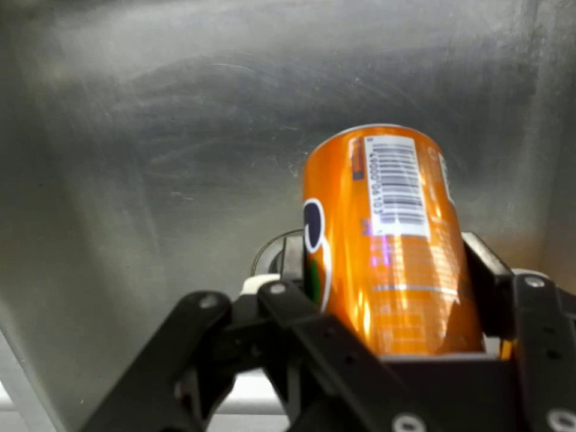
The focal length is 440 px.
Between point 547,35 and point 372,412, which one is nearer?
point 372,412

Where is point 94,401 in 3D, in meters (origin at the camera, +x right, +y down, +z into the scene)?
(-0.159, 0.153, 0.367)

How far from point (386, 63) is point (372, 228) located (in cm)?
18.8

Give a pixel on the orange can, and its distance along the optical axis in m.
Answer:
(391, 240), 0.135 m

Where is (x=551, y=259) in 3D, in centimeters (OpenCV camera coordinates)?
(17.9, 3.0, 29.3)

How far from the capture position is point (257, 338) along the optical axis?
11.7 cm

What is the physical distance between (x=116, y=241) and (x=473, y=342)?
321mm

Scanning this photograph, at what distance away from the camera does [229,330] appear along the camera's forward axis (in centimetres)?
11.2

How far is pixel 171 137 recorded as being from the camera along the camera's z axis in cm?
33.3

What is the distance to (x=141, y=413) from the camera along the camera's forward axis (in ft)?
0.268

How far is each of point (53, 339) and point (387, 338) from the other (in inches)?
11.01

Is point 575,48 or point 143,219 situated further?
point 143,219

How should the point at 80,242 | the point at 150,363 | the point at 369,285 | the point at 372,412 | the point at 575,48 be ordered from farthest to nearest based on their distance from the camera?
the point at 80,242 → the point at 575,48 → the point at 369,285 → the point at 150,363 → the point at 372,412

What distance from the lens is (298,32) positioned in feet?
0.937

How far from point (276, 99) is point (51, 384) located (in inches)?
10.08

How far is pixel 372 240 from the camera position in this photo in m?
0.136

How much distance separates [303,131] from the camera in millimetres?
320

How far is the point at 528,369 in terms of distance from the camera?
0.081 metres
